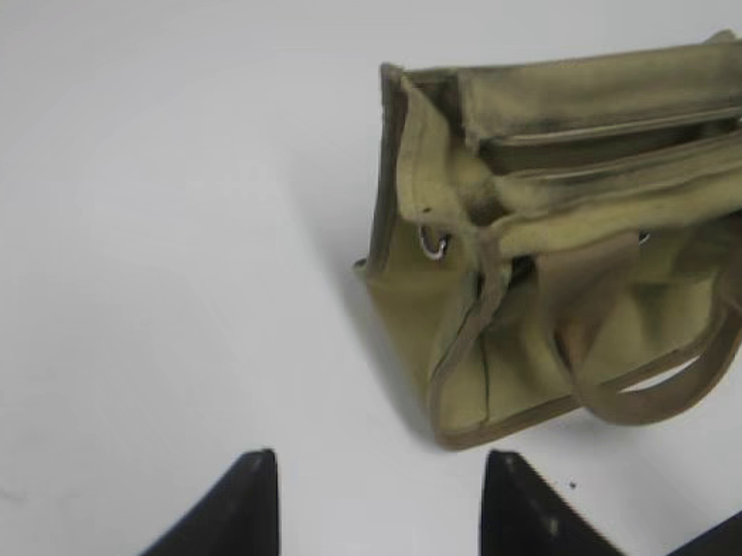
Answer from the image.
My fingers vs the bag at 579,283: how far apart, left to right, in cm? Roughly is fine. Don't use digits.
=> Nine centimetres to the right
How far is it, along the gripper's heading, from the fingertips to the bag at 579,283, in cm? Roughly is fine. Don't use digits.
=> Nineteen centimetres
